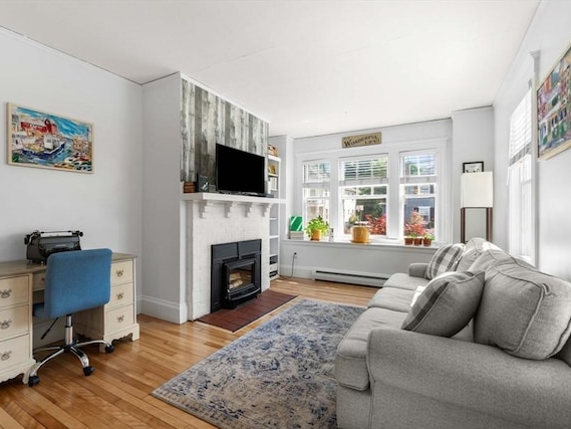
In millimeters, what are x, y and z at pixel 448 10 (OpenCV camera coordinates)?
(1168, -1467, 2170)

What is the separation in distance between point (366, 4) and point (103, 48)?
7.48 feet

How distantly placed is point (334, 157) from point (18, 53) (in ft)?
14.4

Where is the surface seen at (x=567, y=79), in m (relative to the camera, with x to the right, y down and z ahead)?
(1.49, -0.71, 1.61)

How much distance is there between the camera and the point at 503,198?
3.55 meters

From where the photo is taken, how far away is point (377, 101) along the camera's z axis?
3896 millimetres

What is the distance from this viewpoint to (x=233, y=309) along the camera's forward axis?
3.55 meters

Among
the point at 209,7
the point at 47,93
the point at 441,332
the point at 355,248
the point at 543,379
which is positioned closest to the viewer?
the point at 543,379

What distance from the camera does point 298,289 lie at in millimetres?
4550

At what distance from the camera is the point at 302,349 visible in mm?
2530

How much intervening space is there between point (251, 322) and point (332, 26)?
2851 mm

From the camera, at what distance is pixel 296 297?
13.5 feet

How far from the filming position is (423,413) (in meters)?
1.29

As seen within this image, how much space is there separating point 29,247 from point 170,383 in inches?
60.8

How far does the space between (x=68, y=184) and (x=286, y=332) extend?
251 cm

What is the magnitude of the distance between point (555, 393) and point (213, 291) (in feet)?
9.82

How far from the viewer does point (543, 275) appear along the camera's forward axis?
4.36ft

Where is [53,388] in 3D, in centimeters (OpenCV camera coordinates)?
(-155, 116, 194)

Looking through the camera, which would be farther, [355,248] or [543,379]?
[355,248]

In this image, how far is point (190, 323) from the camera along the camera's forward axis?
3.14 m

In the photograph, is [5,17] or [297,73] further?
[297,73]

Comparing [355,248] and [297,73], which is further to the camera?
[355,248]

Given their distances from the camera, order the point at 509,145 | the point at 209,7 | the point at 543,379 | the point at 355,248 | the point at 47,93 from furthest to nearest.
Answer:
the point at 355,248 > the point at 509,145 > the point at 47,93 > the point at 209,7 > the point at 543,379
